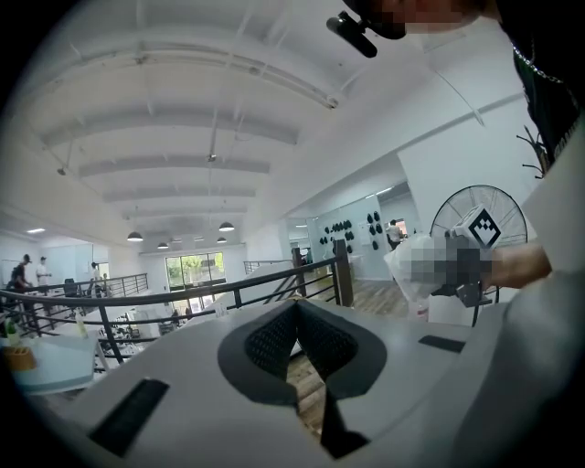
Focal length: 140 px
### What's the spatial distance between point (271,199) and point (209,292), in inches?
130.1 inches.

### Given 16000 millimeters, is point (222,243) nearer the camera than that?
Yes.

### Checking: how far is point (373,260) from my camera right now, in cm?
350.7 centimeters.

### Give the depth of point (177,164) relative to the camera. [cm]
259.3 centimeters.

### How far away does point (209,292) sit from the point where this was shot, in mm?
1099 millimeters.

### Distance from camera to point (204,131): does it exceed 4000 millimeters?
No.

